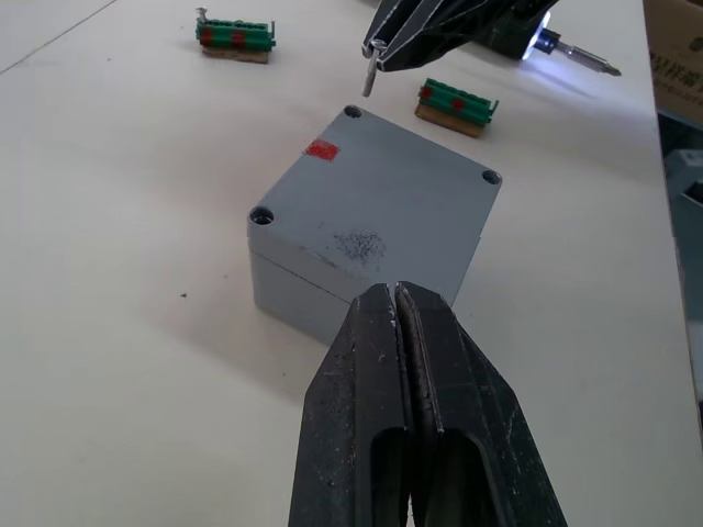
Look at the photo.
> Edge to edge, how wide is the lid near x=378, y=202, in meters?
0.072m.
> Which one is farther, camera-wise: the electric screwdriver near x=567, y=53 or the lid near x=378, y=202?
The electric screwdriver.
